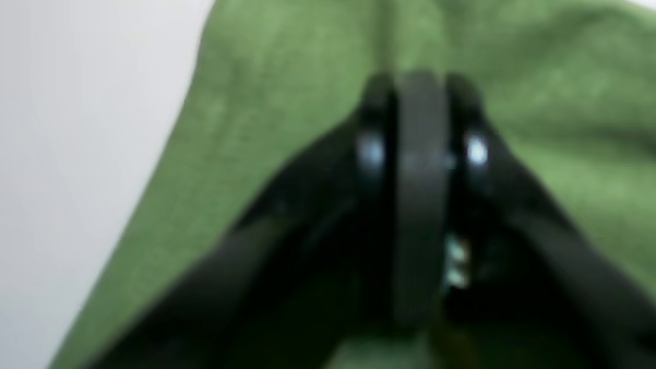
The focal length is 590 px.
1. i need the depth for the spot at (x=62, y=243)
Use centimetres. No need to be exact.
Around 15 centimetres
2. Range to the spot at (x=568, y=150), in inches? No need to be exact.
Around 5 inches
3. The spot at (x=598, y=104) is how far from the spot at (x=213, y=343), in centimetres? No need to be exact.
Around 10 centimetres
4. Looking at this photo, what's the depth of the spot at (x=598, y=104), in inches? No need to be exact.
Around 5 inches
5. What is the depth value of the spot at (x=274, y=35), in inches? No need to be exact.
Around 6 inches
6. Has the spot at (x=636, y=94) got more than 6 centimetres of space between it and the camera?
Yes
